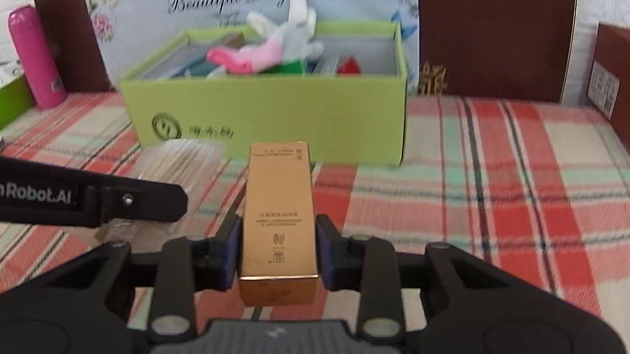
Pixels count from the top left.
To place the plaid cloth at (539,191) at the brown box at (278,272), which direction across the image would it travel, left or right?
left

Which way across the photo must the plaid cloth at (539,191) be dragged so that it reaches the green box at (351,119)? Answer right or left.
left

Does the green box at (351,119) need to move down or up in the image so that it reaches the brown box at (278,272)?
down

With the gripper camera view in mind, would the brown box at (278,272) be narrower than 0.01 meters? True or false?
false

